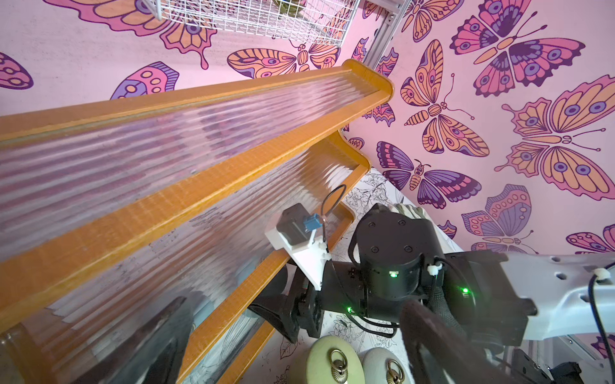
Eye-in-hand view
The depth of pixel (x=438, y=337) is 3.0 in.
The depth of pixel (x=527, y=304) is 7.0 in.
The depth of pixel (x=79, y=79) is 12.5 in.
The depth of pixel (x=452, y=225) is 27.7 in.
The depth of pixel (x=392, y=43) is 26.6 in.
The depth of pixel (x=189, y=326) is 3.5 in.
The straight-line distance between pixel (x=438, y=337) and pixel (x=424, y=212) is 28.2 in.
